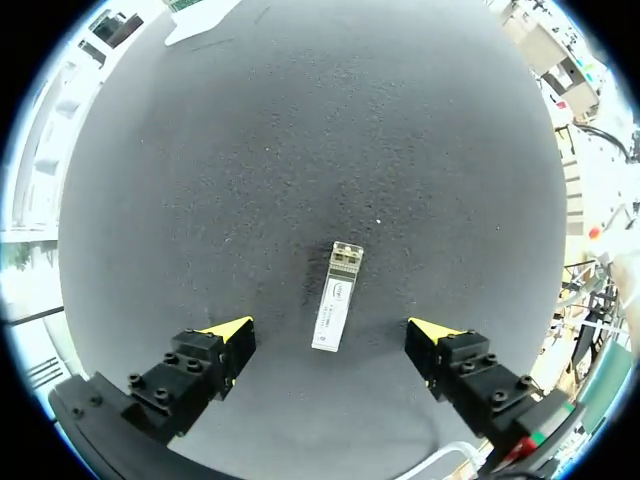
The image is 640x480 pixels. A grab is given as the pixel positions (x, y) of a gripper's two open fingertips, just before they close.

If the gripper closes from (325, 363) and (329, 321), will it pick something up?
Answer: No

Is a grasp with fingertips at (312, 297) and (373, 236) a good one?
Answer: No

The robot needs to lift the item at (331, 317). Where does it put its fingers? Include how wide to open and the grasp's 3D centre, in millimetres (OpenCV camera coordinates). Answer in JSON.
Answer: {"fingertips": [[299, 285], [370, 311]], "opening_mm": 37, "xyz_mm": [3, 27, 101]}

